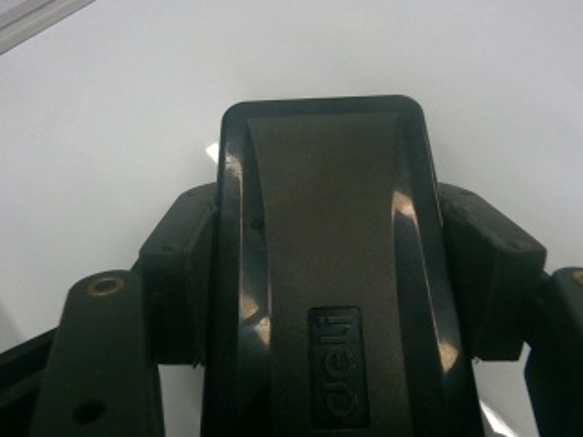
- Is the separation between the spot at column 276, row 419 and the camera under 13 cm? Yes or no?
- Yes
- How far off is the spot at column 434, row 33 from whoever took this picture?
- 14.4 cm
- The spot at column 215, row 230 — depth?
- 8.8 cm
